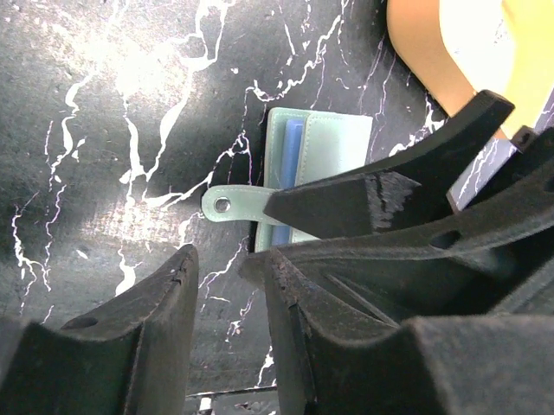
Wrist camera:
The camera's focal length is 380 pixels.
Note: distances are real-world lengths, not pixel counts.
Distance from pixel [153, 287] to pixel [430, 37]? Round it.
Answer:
0.23 m
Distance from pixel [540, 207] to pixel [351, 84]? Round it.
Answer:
0.17 m
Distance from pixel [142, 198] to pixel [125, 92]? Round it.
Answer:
0.05 m
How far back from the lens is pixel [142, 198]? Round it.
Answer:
0.19 m
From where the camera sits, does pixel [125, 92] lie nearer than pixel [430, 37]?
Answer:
Yes
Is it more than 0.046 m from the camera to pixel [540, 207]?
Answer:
Yes
